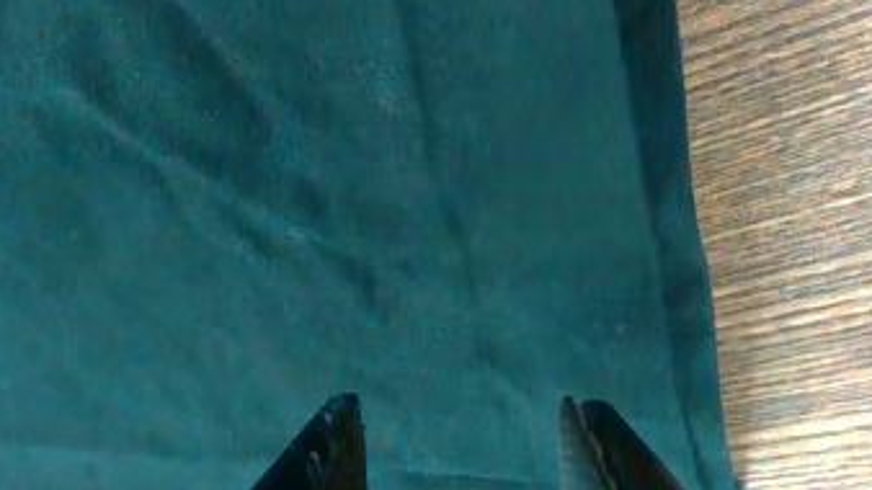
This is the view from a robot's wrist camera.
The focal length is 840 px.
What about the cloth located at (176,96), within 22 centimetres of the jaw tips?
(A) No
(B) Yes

B

